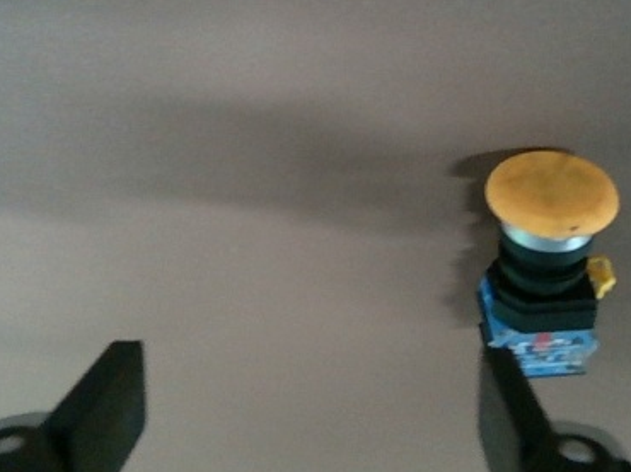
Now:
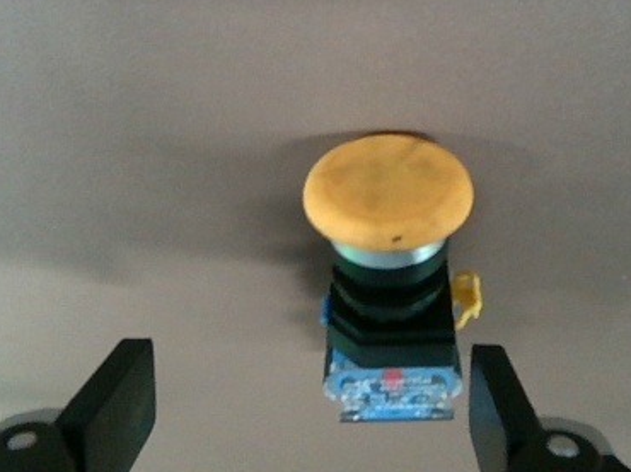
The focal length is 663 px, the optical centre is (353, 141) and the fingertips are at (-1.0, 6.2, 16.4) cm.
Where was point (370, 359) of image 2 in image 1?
[528, 325]
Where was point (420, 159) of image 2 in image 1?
[573, 168]
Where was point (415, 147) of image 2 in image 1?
[566, 160]
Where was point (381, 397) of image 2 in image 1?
[531, 357]
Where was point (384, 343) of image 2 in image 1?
[541, 311]
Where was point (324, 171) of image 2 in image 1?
[503, 179]
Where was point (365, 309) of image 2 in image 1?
[529, 284]
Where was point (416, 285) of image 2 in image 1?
[571, 266]
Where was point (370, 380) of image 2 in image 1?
[526, 343]
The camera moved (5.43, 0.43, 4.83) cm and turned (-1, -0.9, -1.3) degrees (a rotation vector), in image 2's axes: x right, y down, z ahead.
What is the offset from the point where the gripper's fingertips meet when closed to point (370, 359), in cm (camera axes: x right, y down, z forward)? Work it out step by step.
Same point in image 1: (528, 325)
Lens distortion: small
With the camera's turn undone = (528, 325) rotated by (1, 0.9, 1.3) degrees = (534, 317)
Disparity in x = 534 − 370 = 164 px
Pixels from centre = 534 − 353 = 181 px
Depth = (focal length × move right − pixels from centre × move ahead) ÷ disparity = (663 × 5.43 − 181 × 4.83) ÷ 164 = (3600.09 − 874.23) ÷ 164 = 2725.86 ÷ 164 = 16.6 cm
Right of the camera = (x − centre x) × depth ÷ focal length = (370 − 353) × 16.6 ÷ 663 = 0.4 cm
Down from the camera = (y − centre y) × depth ÷ focal length = (359 − 141) × 16.6 ÷ 663 = 5.5 cm
From the fingertips = (right, down, depth) − fingertips = (0.4, 5.5, 16.6) − (-1.0, 6.2, 16.4) = (1.4, -0.7, 0.2) cm
Is that point where the fingertips would close? yes
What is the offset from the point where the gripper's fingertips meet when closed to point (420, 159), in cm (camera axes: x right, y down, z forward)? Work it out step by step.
Same point in image 1: (573, 168)
Lens distortion: small
With the camera's turn undone = (573, 168) rotated by (1, 0.9, 1.3) degrees = (584, 162)
Disparity in x = 584 − 420 = 164 px
Pixels from centre = 584 − 353 = 231 px
Depth = (focal length × move right − pixels from centre × move ahead) ÷ disparity = (663 × 5.43 − 231 × 4.83) ÷ 164 = (3600.09 − 1115.73) ÷ 164 = 2484.36 ÷ 164 = 15.1 cm
Right of the camera = (x − centre x) × depth ÷ focal length = (420 − 353) × 15.1 ÷ 663 = 1.5 cm
Down from the camera = (y − centre y) × depth ÷ focal length = (159 − 141) × 15.1 ÷ 663 = 0.4 cm
From the fingertips = (right, down, depth) − fingertips = (1.5, 0.4, 15.1) − (-1.0, 6.2, 16.4) = (2.5, -5.8, -1.3) cm
Is that point where the fingertips would close? no
